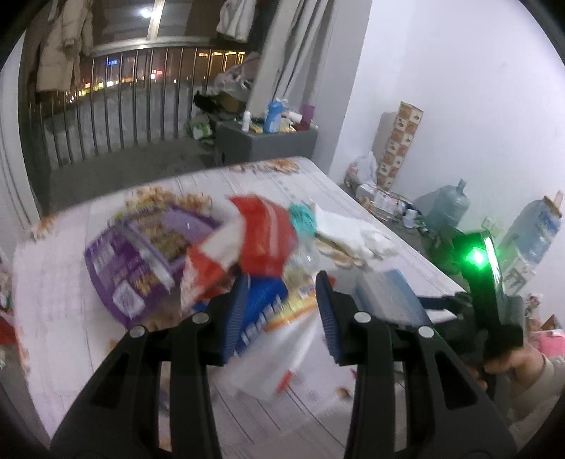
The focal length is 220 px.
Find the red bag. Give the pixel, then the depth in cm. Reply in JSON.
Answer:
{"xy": [261, 240], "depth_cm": 18.0}

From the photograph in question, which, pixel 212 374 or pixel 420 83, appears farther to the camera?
pixel 420 83

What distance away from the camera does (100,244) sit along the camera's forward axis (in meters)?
0.20

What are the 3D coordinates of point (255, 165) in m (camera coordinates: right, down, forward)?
(-0.068, -0.142, 0.503)

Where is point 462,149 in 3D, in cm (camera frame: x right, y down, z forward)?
(130.8, -55.7, 111.6)

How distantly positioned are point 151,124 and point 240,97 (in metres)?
1.14

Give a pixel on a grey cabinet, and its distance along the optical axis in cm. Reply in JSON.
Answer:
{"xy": [268, 141], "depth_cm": 106.3}

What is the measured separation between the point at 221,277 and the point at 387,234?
0.34 m

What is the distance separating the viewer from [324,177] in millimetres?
538

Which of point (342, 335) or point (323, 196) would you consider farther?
point (323, 196)

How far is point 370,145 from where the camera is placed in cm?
164.3

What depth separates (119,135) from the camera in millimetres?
1568

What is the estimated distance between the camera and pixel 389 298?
23.5cm

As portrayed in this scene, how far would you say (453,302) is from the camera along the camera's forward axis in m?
0.18

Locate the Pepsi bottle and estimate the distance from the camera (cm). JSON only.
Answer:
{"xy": [261, 314], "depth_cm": 17.7}

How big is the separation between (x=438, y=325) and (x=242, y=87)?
158.4 cm

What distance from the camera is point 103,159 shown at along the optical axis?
1.48 m

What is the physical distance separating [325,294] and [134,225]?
0.24 metres

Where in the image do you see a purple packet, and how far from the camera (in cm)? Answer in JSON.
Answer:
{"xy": [141, 261], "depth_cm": 17.8}

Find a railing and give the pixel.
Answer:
[106,117]

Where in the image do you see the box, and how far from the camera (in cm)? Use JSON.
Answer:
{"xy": [388, 297], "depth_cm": 23.7}

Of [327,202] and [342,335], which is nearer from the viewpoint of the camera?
[342,335]

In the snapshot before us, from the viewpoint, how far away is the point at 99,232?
0.853 feet
